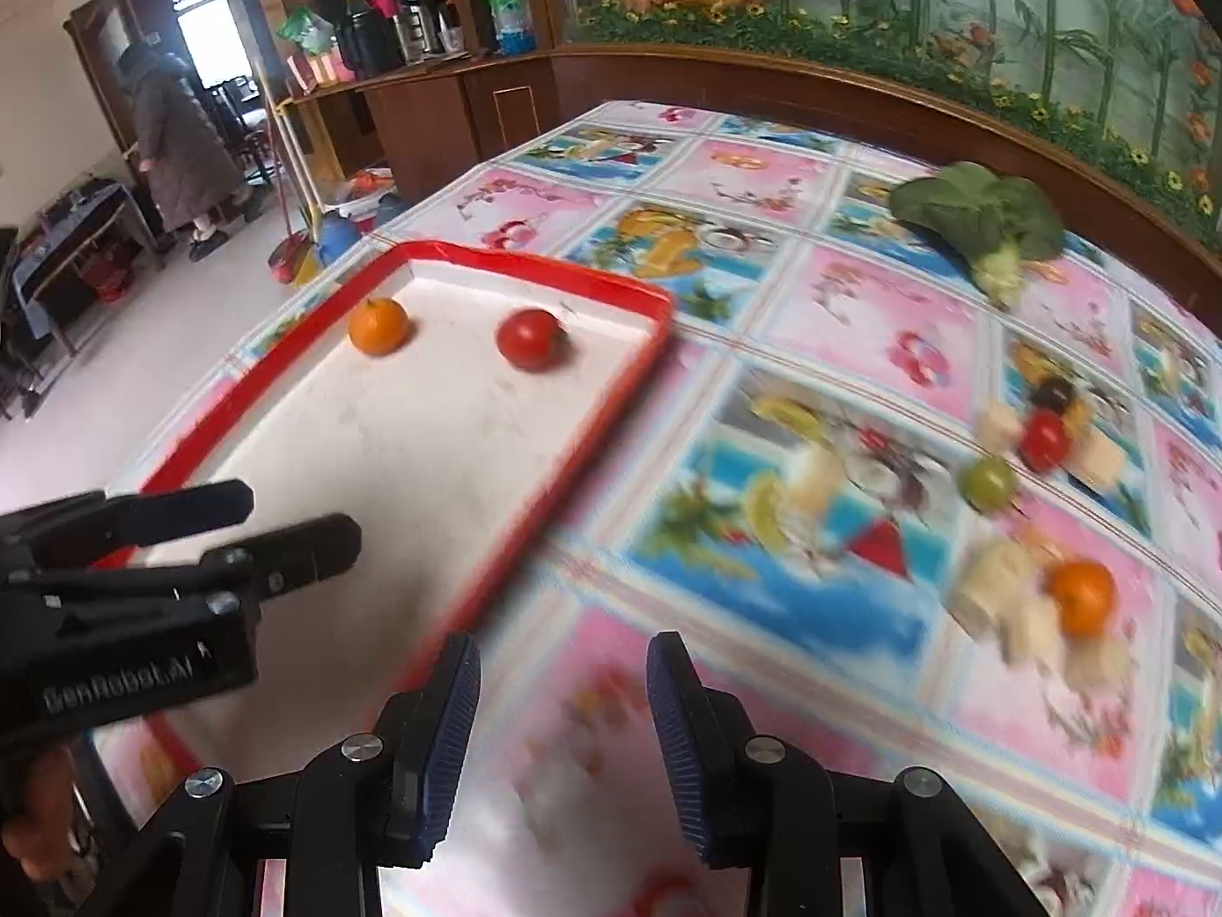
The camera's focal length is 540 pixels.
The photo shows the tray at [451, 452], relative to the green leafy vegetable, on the left.
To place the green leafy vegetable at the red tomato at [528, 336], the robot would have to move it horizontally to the left in the image.
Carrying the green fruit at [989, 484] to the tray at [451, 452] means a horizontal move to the left in the frame.
